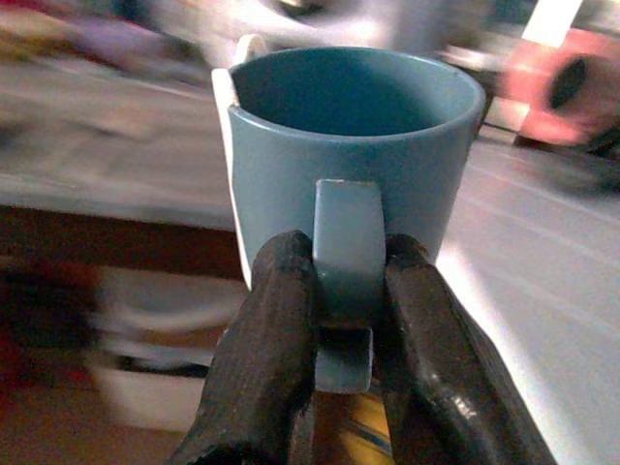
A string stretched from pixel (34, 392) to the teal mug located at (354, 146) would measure 1155 mm.
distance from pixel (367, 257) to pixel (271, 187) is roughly 37 mm
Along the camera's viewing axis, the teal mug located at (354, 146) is 89 mm out.
